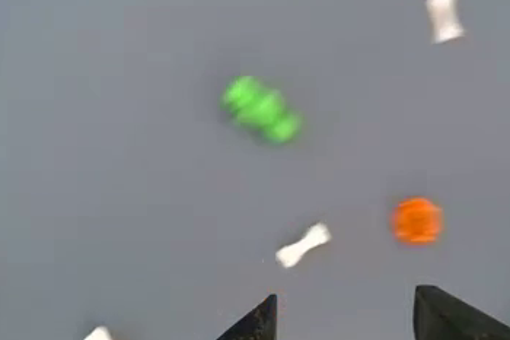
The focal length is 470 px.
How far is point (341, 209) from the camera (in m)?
0.231
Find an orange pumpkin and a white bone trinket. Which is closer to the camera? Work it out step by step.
Orange pumpkin: pixel (417, 219), depth ≈ 24.8 cm
White bone trinket: pixel (302, 245), depth ≈ 21.9 cm
Comparison: 21.9 < 24.8
Answer: white bone trinket
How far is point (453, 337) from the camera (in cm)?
8.3
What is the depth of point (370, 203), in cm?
23.8
